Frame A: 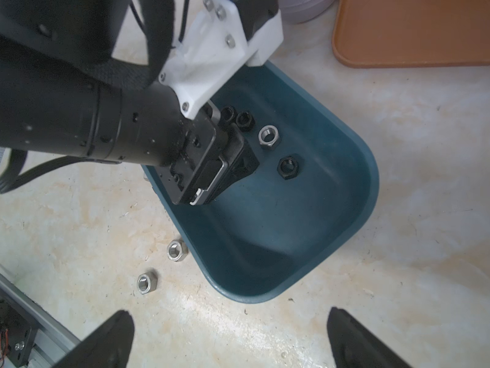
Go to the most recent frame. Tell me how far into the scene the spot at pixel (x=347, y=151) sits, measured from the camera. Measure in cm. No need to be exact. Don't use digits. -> eighteen centimetres
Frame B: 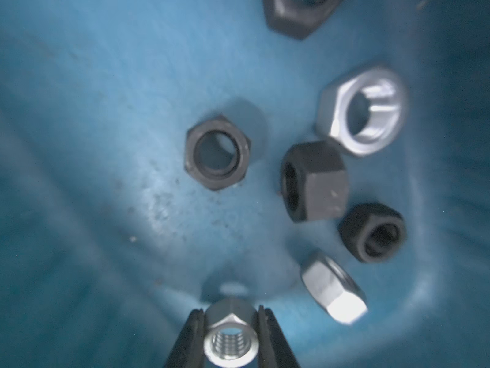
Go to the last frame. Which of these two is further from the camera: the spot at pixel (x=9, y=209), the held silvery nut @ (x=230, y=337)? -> the held silvery nut @ (x=230, y=337)
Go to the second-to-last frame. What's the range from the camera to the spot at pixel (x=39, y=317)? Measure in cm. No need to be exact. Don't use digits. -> thirty-two centimetres
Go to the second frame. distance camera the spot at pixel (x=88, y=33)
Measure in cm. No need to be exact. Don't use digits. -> six centimetres
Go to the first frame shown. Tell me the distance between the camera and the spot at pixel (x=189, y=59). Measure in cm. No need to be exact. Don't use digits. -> thirteen centimetres
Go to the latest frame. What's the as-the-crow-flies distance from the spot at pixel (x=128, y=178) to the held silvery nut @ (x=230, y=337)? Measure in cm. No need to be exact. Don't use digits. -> eight centimetres
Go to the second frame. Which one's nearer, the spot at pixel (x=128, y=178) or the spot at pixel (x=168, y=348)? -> the spot at pixel (x=128, y=178)
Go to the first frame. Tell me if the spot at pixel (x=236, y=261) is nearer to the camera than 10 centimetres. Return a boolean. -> false
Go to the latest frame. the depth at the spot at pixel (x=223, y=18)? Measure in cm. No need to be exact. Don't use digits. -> seven centimetres
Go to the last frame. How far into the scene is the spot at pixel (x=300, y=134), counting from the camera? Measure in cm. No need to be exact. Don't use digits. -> eight centimetres
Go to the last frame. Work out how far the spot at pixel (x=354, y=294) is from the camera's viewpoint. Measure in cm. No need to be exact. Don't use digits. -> eight centimetres
